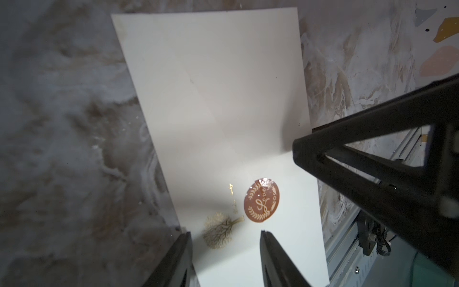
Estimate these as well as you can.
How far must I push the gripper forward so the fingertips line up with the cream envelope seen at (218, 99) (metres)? approx. 0.04 m
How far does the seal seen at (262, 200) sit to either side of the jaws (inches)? 1 in to the right
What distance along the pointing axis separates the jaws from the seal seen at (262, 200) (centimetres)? approx. 3 cm
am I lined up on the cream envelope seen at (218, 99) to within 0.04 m no
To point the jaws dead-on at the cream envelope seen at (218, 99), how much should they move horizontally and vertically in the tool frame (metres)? 0.01 m to the left, then 0.07 m up
